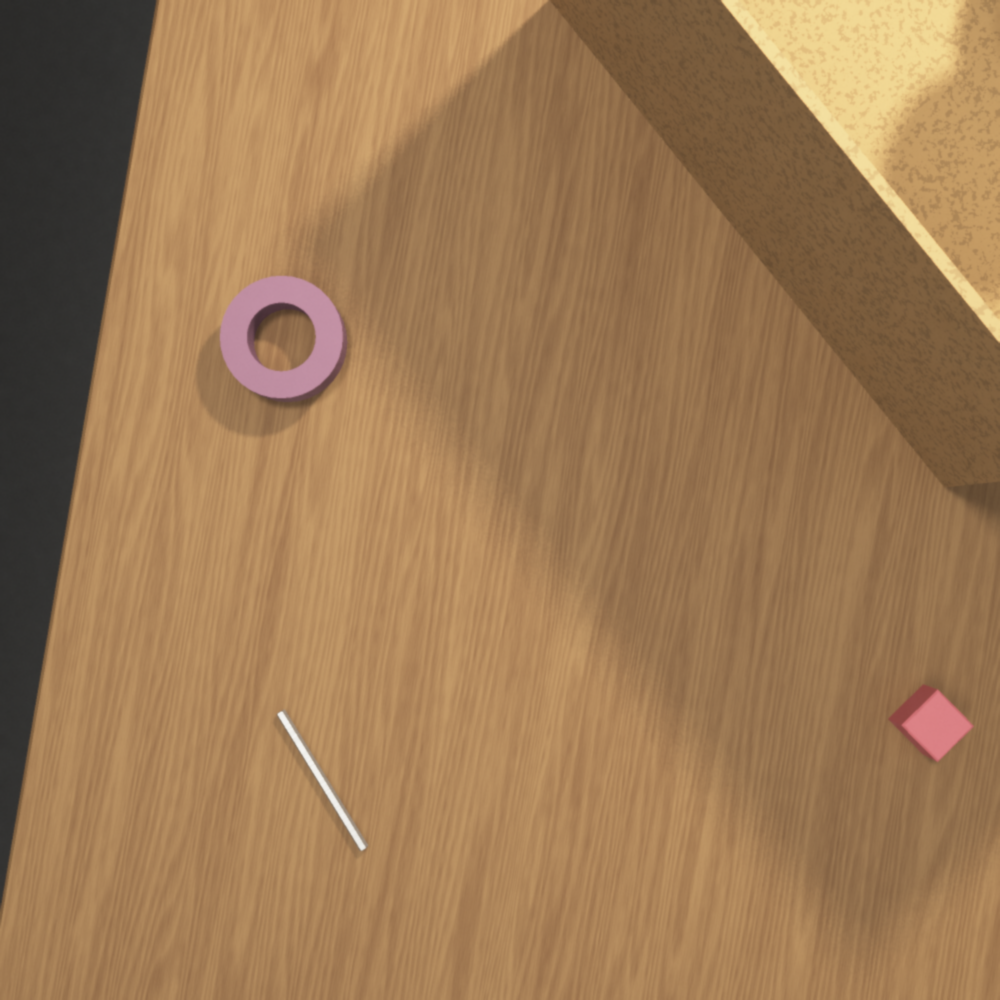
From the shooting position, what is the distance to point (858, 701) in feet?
2.10

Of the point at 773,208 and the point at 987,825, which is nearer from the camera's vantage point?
the point at 773,208

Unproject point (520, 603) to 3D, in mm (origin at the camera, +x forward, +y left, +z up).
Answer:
(642, -10, -49)

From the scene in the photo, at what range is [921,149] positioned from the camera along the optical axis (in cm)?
64.4

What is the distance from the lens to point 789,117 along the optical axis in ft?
1.63

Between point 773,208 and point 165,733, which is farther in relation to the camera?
point 165,733

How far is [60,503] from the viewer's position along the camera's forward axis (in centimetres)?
143.9

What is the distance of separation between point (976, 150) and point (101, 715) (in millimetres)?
495

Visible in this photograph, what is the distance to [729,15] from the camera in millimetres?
480

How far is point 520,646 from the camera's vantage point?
642 mm

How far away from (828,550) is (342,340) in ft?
0.82

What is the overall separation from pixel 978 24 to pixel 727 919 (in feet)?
1.45

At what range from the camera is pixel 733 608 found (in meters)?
0.64

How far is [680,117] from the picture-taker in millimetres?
603

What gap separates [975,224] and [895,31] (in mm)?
100

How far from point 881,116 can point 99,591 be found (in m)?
0.43

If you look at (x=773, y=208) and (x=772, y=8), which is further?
(x=772, y=8)

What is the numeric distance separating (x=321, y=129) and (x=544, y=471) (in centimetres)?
19.5

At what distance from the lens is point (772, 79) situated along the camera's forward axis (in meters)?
0.49

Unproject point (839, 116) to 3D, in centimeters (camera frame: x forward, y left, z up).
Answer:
(64.5, -16.2, 18.3)

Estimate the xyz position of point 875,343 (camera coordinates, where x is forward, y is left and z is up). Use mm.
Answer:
(587, -163, 68)
